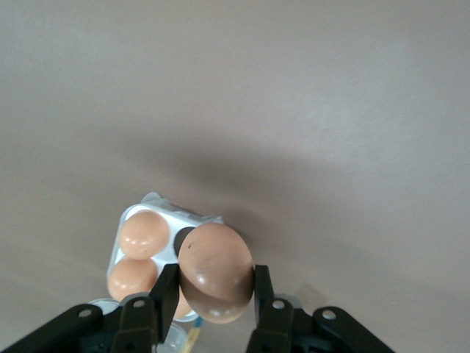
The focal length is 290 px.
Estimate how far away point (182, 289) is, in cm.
15.3
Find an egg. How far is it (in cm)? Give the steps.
Location: (144, 234)
Opposite edges: (121, 249), (165, 221)
Size in pixels = √((165 - 121)² + (249 - 221)²) = 52 px
True size ≈ 4.4 cm
Depth = focal length · true size / size in pixels = 290 · 4.4 / 52 = 24.5 cm
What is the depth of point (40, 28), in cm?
29.5
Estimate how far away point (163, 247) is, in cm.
26.0
